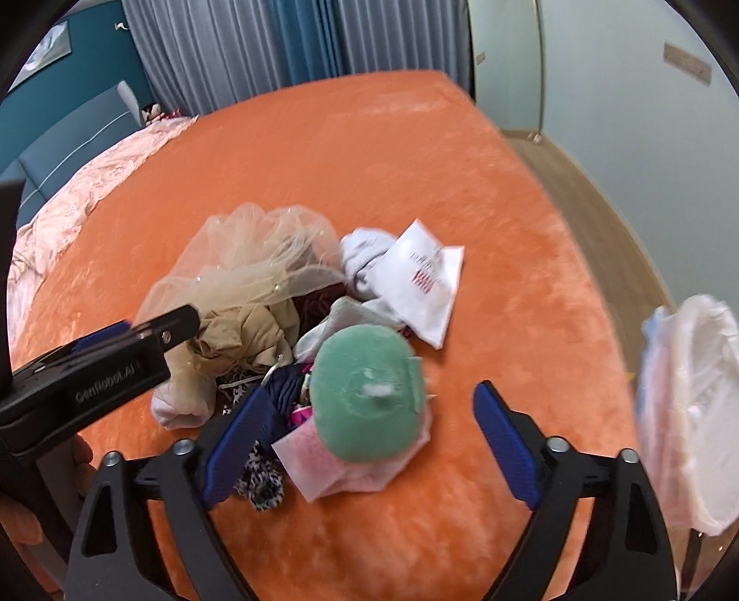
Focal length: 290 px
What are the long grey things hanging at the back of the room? They are curtains.
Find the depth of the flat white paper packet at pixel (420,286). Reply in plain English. By my estimate, the flat white paper packet at pixel (420,286) is 7.9 inches from the camera.
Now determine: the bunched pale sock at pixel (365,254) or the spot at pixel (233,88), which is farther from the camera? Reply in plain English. Out of the bunched pale sock at pixel (365,254) and the spot at pixel (233,88), the one further from the camera is the spot at pixel (233,88).
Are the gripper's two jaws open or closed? The two jaws are open, with a gap between them.
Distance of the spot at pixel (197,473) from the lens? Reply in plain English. The range from the camera to the spot at pixel (197,473) is 2.4 inches.
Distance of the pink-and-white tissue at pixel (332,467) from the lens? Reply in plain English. In this image, the depth of the pink-and-white tissue at pixel (332,467) is roughly 5.5 inches.
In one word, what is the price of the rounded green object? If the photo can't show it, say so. Unknown
